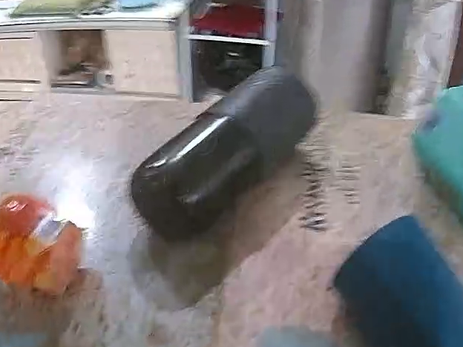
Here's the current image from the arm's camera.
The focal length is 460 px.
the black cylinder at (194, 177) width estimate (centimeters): 7
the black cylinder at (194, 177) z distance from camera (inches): 13
